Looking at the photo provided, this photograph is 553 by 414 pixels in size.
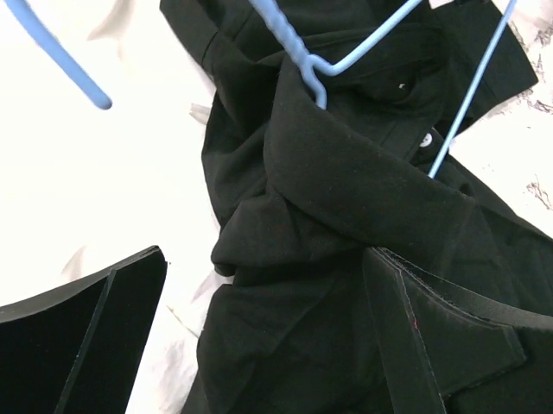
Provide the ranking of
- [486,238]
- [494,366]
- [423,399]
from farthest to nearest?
[486,238], [423,399], [494,366]

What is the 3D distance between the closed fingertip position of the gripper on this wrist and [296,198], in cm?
3.1

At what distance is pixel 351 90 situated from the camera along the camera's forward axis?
23.6cm

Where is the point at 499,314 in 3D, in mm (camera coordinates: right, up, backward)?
(47, -22, -71)

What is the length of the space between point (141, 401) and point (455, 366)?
0.803 feet

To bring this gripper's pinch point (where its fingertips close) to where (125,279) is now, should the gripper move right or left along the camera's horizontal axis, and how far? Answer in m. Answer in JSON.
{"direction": "left", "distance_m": 0.043}

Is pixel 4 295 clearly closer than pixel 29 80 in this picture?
Yes

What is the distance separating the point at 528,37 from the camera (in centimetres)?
33.4

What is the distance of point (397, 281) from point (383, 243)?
0.170 ft

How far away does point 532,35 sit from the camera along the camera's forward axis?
0.334 metres

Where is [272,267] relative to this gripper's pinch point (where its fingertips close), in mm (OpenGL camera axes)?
(4, -10, -25)

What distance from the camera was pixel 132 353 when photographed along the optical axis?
11.6 cm

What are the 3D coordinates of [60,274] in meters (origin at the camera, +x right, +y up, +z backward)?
(-0.142, -0.041, -0.217)

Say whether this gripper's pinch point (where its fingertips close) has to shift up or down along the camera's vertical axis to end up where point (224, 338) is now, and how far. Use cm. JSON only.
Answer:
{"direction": "down", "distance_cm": 4.6}

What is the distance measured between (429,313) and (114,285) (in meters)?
0.091

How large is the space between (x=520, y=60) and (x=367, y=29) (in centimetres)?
20.0

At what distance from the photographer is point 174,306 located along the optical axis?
0.254 meters

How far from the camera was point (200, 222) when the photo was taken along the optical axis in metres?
0.253

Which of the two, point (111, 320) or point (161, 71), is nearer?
point (111, 320)

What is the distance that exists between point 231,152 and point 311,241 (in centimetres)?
10.4

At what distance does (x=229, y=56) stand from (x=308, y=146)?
0.298 ft

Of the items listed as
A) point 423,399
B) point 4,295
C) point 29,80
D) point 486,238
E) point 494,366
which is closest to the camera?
point 494,366

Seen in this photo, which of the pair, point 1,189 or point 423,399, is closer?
point 423,399

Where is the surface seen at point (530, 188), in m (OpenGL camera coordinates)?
(0.227, 0.021, -0.303)

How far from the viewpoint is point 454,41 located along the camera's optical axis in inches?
12.91

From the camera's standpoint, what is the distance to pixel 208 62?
213 mm

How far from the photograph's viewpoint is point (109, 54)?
24.7 cm
